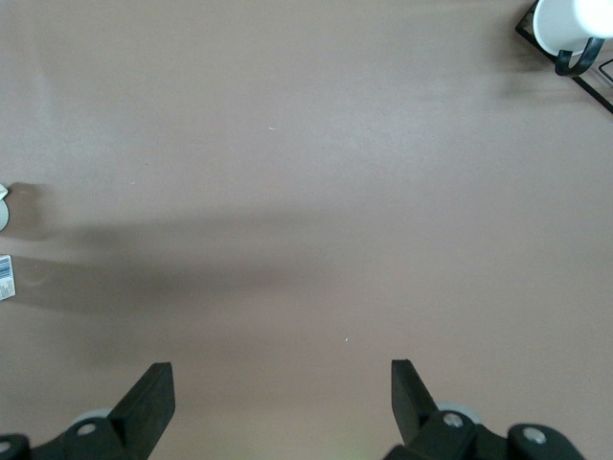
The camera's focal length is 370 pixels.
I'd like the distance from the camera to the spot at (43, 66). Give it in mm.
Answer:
579 mm
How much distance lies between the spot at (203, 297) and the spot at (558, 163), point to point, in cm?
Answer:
61.8 cm
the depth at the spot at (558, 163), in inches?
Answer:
22.7 in
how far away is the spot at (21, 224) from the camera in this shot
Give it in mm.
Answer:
625 mm
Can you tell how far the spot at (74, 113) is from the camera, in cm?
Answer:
59.0 cm
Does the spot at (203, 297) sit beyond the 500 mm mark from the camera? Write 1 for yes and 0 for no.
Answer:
1
